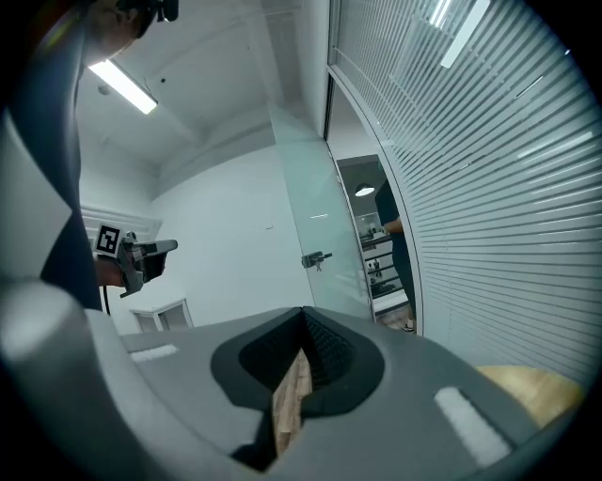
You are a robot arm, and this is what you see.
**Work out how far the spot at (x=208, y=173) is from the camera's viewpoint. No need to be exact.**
about 173 centimeters

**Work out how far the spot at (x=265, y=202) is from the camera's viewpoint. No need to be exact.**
about 164 centimeters

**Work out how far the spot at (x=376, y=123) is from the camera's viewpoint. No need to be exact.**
about 56 centimeters

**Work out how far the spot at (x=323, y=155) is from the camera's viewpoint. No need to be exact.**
about 134 centimeters

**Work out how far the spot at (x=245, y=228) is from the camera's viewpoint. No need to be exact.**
about 163 centimeters

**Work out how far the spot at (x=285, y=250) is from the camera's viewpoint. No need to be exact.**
about 159 centimeters

